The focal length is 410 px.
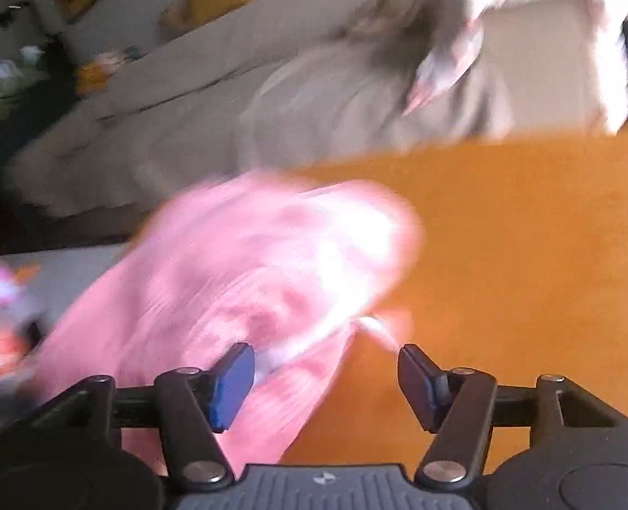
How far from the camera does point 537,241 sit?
219mm

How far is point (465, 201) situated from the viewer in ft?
0.90

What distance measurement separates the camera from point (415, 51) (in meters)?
0.91

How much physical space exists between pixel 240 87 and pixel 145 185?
0.48m

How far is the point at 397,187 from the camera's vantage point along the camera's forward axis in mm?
320

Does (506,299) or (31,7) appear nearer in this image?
(506,299)

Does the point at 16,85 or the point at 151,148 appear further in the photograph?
the point at 16,85

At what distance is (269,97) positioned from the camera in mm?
1032

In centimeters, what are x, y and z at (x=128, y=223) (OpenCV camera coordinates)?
(-76.9, -12.9, 156.6)

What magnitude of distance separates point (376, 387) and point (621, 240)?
0.17 meters

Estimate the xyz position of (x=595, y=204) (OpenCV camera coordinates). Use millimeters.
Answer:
(184, -34, 220)

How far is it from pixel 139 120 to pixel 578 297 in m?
1.94

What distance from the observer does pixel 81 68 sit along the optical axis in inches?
84.82

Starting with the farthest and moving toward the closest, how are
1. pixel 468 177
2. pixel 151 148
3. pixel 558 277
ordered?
pixel 151 148 > pixel 468 177 > pixel 558 277

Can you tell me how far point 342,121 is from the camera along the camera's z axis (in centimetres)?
88.7

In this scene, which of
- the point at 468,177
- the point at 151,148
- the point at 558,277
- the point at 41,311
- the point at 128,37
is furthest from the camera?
the point at 128,37

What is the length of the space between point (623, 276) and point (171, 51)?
202.9cm

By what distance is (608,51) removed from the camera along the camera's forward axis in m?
0.56

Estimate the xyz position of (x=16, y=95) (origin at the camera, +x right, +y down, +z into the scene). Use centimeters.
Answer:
(-198.2, -105.5, 201.9)

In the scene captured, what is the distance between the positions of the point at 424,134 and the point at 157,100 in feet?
5.10

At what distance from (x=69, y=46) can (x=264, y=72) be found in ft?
6.39

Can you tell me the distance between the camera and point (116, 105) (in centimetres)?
201.4

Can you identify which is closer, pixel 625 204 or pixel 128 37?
pixel 625 204
